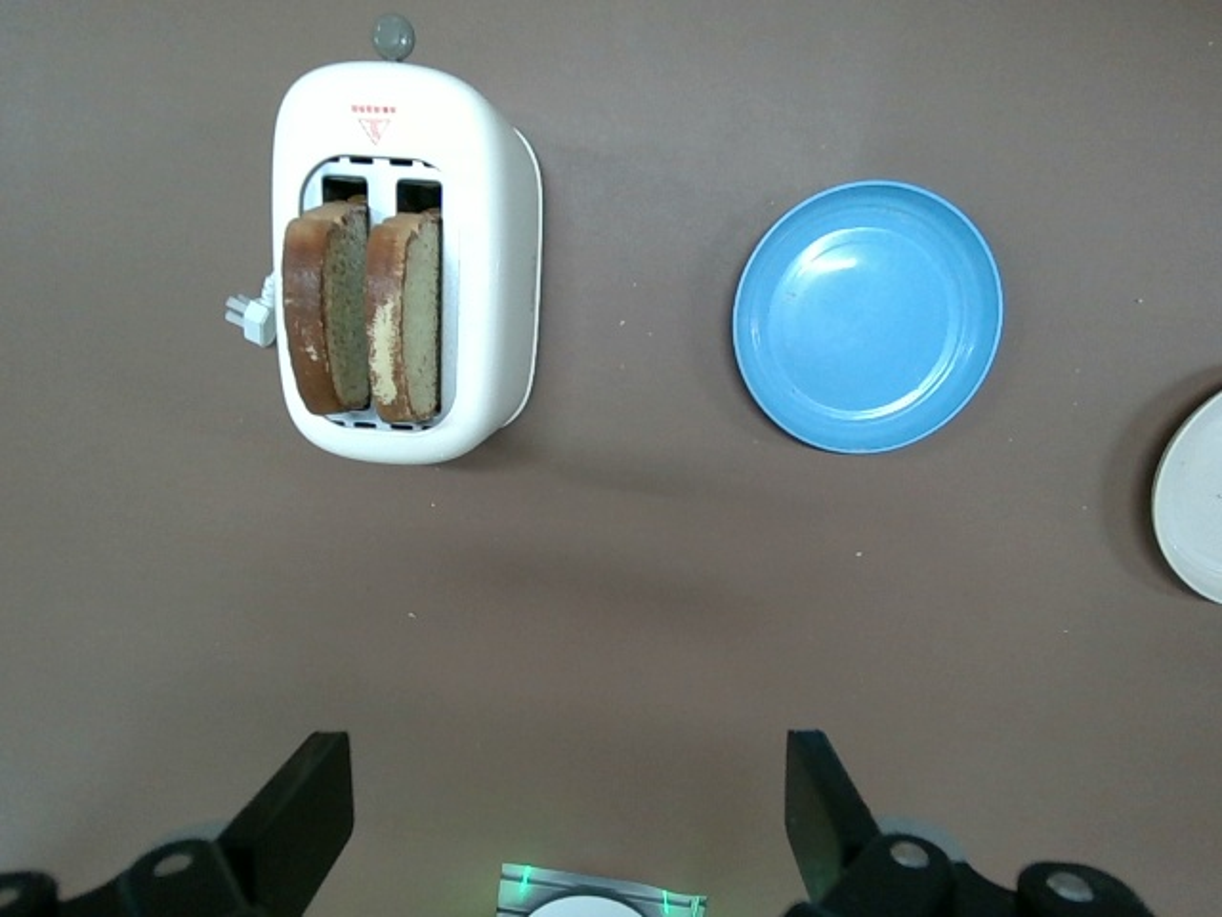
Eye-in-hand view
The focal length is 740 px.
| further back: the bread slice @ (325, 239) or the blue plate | the blue plate |
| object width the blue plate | 19.7 centimeters |
